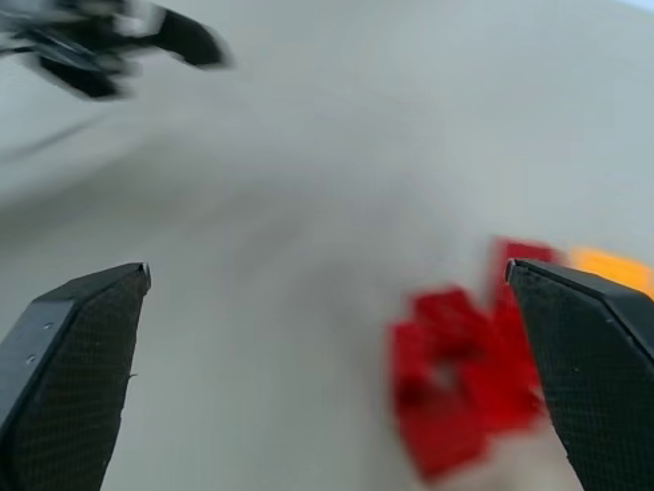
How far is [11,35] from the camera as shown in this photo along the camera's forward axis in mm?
298

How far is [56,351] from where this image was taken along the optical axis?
65 mm

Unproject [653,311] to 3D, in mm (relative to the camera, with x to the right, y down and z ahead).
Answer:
(45, 9, 74)

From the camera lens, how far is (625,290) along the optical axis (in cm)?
7.8

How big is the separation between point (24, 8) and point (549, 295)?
31.9 cm

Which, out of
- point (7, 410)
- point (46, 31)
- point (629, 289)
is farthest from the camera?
point (46, 31)

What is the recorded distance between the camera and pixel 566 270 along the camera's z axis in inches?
3.60

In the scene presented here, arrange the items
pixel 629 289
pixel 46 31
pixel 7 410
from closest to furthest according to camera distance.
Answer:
pixel 7 410 < pixel 629 289 < pixel 46 31

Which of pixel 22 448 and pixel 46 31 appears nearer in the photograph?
pixel 22 448

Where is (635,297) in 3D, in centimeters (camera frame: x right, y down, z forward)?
(4.4, 0.7, 7.6)

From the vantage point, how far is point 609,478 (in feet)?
0.242

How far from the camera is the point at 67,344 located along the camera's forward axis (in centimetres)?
6.7

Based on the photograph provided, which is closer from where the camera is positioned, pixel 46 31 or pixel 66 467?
pixel 66 467

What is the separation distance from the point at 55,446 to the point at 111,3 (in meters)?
0.307

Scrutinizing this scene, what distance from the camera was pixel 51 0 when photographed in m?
0.287

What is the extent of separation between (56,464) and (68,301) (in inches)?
0.85

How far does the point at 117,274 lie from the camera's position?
8.9 centimetres

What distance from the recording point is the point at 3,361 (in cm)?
6.2

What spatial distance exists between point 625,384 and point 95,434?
0.241 ft

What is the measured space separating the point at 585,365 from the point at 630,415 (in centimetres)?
1.1

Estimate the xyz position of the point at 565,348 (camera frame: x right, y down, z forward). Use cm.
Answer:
(3.8, 1.6, 8.5)

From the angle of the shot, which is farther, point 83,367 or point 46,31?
point 46,31
